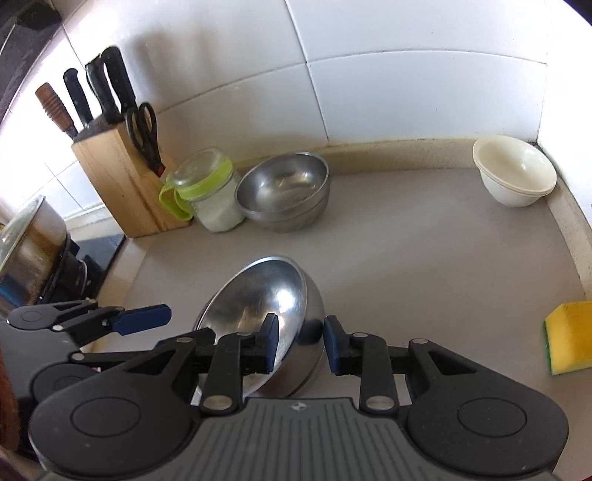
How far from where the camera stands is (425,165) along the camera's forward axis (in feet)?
1.117

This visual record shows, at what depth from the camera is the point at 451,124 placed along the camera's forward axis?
294 mm

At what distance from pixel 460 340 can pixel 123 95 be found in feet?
1.604

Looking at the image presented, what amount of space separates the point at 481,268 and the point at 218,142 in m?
0.391

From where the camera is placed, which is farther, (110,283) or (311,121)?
(110,283)

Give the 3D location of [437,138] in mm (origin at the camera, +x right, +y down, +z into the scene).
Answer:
(192, -162, 317)

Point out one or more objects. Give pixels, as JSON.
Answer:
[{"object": "yellow sponge", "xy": [570, 337]}, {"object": "lidded pot", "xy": [26, 244]}]

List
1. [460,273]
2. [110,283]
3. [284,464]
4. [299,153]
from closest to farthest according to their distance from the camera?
[284,464]
[460,273]
[299,153]
[110,283]

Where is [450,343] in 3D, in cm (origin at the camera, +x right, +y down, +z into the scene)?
(13.3, 7.5, 20.4)

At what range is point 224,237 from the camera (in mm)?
372

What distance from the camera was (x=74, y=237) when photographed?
0.589 metres

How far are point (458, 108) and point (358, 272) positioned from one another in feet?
0.832

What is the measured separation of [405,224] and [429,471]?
0.292 m

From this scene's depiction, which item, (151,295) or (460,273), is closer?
(460,273)

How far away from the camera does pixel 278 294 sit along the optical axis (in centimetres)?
18.4

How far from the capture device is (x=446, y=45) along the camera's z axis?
210mm

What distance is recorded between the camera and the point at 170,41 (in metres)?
0.247

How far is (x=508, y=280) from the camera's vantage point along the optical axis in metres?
0.216
